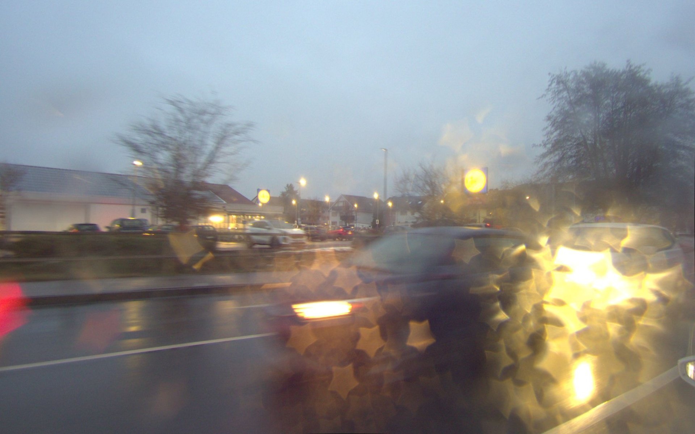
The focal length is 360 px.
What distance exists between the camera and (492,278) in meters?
3.93

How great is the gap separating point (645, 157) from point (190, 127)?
1399 inches

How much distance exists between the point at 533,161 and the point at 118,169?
3493 cm

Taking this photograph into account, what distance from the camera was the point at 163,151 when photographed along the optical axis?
51.4ft

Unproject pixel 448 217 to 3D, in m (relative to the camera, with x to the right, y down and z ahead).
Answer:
(6.72, -0.16, 24.32)

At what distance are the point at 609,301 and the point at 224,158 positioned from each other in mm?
15483

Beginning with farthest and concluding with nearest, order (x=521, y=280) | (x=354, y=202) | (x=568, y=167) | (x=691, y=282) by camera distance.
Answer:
1. (x=354, y=202)
2. (x=568, y=167)
3. (x=691, y=282)
4. (x=521, y=280)

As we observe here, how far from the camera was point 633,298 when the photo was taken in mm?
6114

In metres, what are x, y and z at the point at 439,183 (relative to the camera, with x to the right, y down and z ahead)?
(6.15, -2.34, 24.35)

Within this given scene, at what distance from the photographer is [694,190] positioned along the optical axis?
101 feet

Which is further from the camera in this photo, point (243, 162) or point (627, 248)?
point (243, 162)

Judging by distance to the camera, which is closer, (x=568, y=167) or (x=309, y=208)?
(x=568, y=167)

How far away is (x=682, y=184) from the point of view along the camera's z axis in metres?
29.0

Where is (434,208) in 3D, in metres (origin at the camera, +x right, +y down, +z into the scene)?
(5.99, -0.75, 25.39)

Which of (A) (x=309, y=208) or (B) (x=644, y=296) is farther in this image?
(A) (x=309, y=208)

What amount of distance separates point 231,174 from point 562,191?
18.2 metres

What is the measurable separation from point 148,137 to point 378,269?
13.9 metres

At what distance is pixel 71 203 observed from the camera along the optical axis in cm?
3535

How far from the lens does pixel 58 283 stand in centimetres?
842

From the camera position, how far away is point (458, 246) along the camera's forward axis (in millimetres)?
4359

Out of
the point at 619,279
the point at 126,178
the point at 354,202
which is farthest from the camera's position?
the point at 354,202

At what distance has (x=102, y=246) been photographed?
1444 centimetres

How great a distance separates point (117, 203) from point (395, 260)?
4298cm
